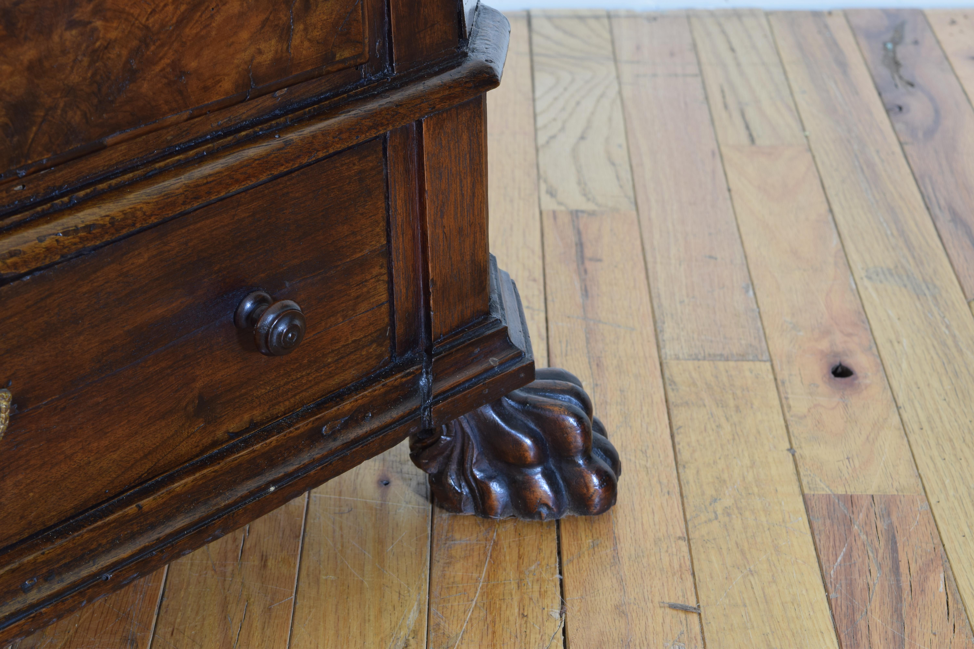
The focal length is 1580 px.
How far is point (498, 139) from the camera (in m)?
1.344
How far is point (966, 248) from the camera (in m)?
1.200
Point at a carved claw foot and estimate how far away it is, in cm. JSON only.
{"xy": [524, 454], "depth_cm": 95.2}
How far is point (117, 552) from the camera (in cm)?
80.1
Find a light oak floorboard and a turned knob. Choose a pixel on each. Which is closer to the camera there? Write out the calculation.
Light oak floorboard: at (682, 197), depth ≈ 126.3 cm
Turned knob: at (271, 323), depth ≈ 79.2 cm
Compare the depths: 79.2 < 126.3
Answer: turned knob
